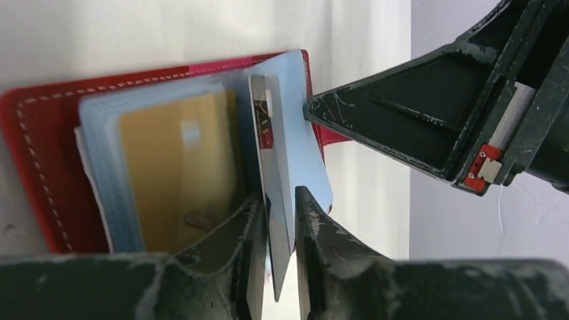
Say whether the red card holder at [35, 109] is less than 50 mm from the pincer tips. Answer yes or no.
No.
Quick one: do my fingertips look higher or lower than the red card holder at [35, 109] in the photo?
Lower.
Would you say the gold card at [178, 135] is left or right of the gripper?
left
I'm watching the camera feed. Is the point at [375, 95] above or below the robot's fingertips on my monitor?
Above.
